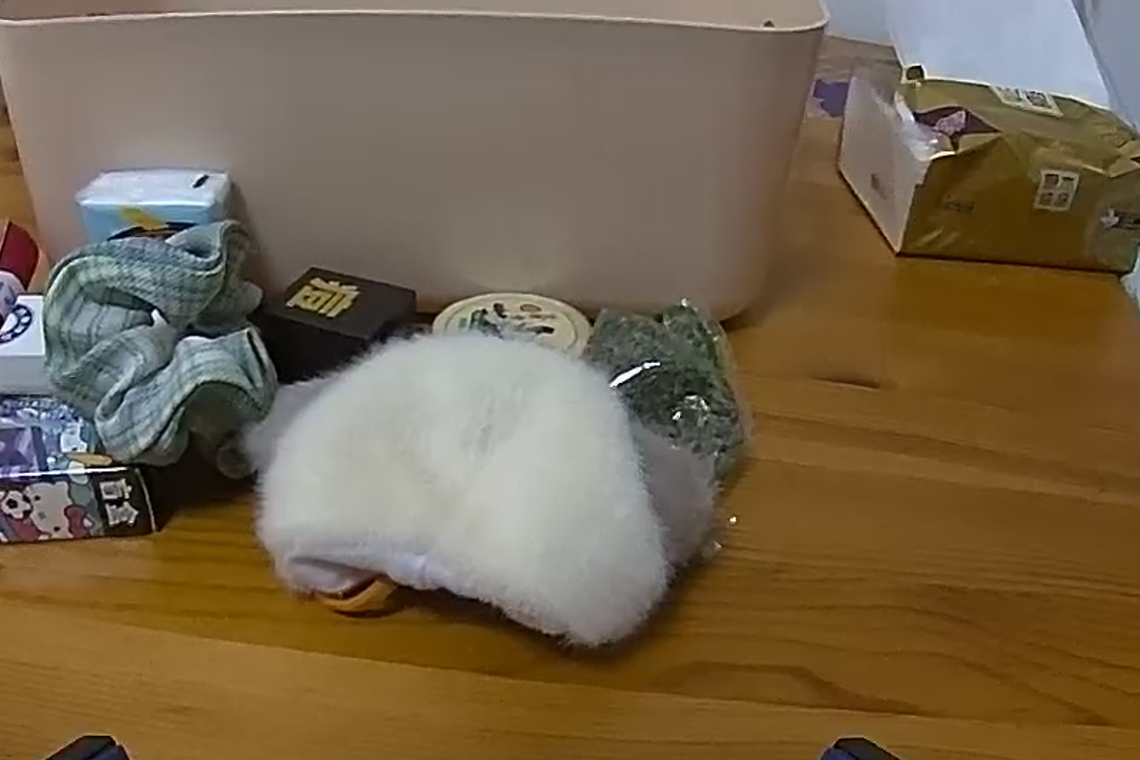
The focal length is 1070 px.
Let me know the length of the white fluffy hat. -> 0.124 m
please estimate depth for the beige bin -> 0.319 m
